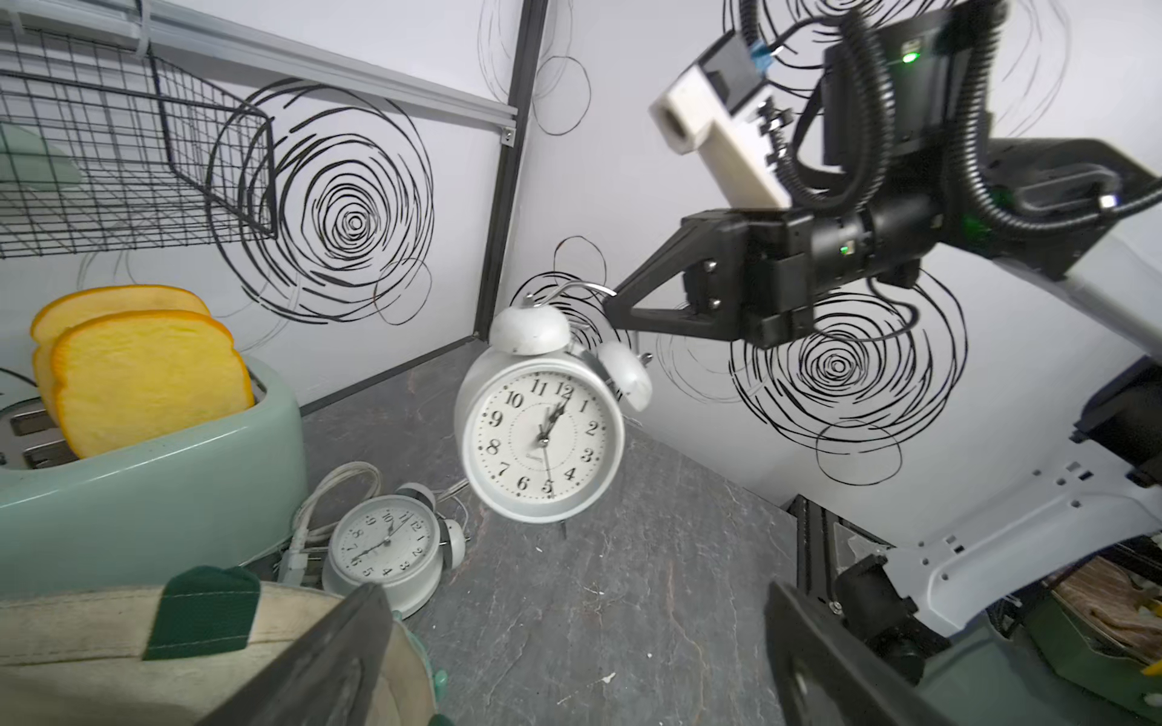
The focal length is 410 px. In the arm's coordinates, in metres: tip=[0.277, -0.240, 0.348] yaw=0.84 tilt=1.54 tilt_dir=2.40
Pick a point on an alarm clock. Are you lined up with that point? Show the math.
Alarm clock: pixel (538, 414)
Going straight down, the gripper lands: below the picture
Offset right in the picture ≈ -0.010 m
Offset up in the picture ≈ 0.150 m
Picture right, in the arm's axes = (cos(yaw), sin(yaw)) = (cos(0.84), sin(0.84)) = (0.667, 0.745)
Picture up, in the arm's axes = (-sin(yaw), cos(yaw)) = (-0.745, 0.667)
Move = offset right · picture right + offset up · picture up = -0.010 · (0.667, 0.745) + 0.150 · (-0.745, 0.667) = (-0.118, 0.093) m
Target = tip + move = (0.277, -0.240) + (-0.118, 0.093) = (0.159, -0.147) m
Distance to move = √((-0.118)² + 0.093²) = 0.150 m
Lined up (within 0.02 m)? 0.150 ≥ 0.02, so no
